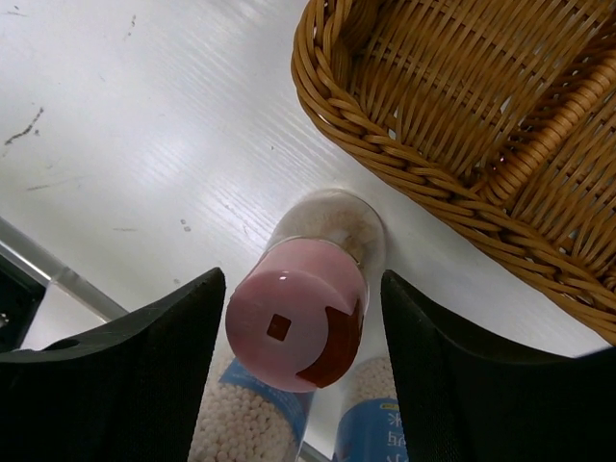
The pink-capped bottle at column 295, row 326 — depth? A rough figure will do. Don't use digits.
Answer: five inches
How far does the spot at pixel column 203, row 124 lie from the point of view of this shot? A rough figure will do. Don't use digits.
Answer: nine inches
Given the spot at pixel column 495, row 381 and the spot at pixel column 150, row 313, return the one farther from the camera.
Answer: the spot at pixel column 150, row 313
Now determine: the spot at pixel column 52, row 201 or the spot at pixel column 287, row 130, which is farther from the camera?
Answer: the spot at pixel column 52, row 201
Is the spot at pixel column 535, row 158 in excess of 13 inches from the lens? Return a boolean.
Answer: false
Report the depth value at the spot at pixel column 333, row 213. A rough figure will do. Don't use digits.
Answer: seven inches
